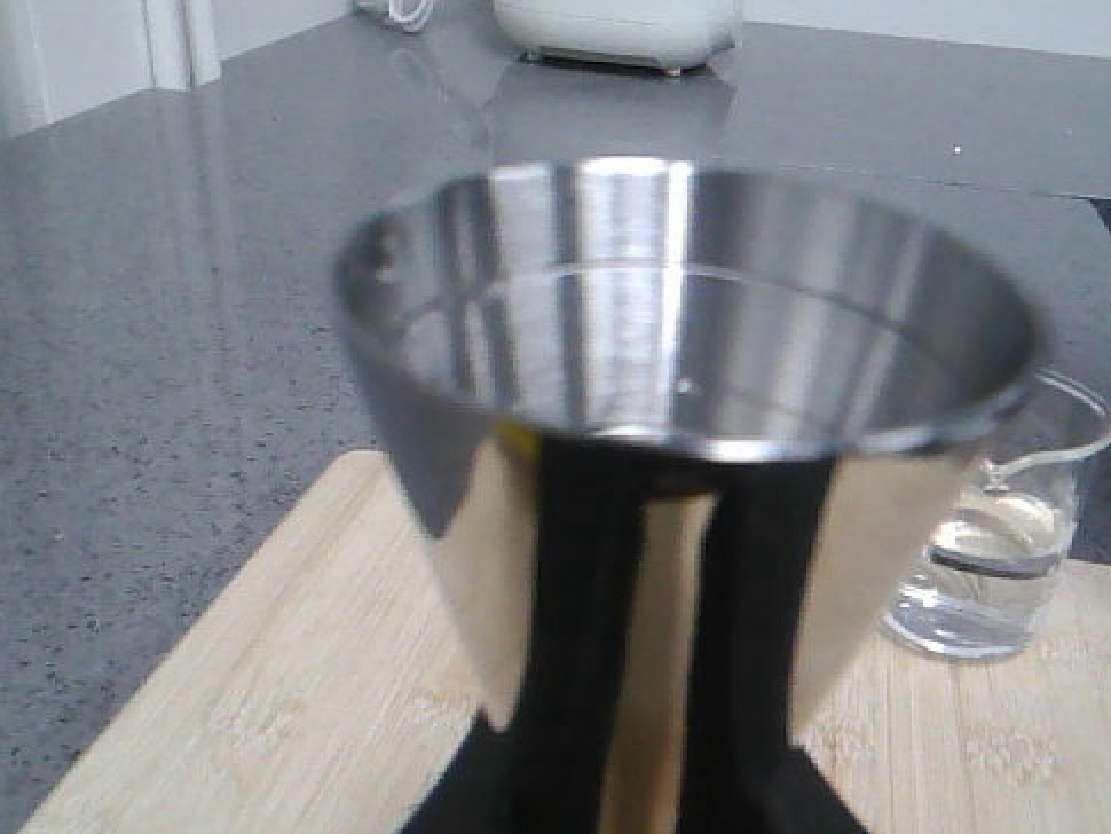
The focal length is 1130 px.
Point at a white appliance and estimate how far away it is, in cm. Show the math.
Location: (644, 12)
Endpoints: (498, 14), (741, 14)
Span in the image = 741 - 498 = 243 px
True span ≈ 20.1 cm
Distance = focal length * true span / span in the image = 1130 * 20.1 / 243 = 93.5 cm
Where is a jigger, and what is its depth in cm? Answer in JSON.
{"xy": [686, 402], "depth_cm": 9.5}
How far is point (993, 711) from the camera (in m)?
0.258
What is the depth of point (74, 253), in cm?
50.4
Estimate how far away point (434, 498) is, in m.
0.070
